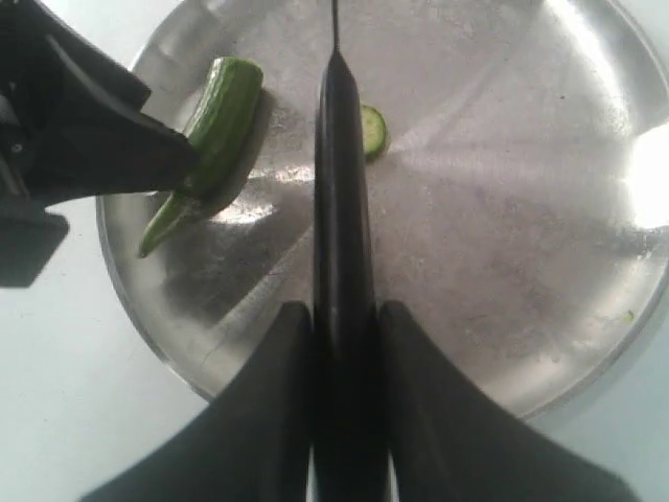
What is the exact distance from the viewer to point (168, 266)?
24.3 centimetres

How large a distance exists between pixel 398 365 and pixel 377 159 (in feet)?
0.56

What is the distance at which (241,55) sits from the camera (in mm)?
280

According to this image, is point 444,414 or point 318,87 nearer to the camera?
point 444,414

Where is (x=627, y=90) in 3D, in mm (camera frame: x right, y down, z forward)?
(135, -64, 238)

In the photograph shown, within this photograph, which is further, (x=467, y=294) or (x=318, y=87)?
(x=318, y=87)

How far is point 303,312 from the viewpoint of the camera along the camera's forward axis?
0.375 ft

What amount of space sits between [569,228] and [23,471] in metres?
0.26

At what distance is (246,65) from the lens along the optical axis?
0.832ft

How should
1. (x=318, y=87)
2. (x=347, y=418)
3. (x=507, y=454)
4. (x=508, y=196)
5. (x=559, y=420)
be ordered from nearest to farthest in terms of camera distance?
(x=507, y=454)
(x=347, y=418)
(x=559, y=420)
(x=508, y=196)
(x=318, y=87)

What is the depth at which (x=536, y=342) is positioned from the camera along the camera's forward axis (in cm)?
21.0

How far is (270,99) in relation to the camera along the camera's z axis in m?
0.27

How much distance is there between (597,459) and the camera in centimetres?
19.5

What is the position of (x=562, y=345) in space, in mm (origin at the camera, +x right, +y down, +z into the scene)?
(92, 46, 208)

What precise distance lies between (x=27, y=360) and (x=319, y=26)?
8.67 inches

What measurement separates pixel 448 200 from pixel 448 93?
57mm

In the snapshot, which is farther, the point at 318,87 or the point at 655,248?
the point at 318,87

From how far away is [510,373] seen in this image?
207 mm

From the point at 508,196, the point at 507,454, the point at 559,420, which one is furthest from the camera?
the point at 508,196

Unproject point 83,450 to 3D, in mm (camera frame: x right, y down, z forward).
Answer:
(-106, 93, 221)

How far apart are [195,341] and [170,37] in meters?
0.16

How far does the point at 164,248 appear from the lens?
247mm

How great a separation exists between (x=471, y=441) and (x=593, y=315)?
0.17 m
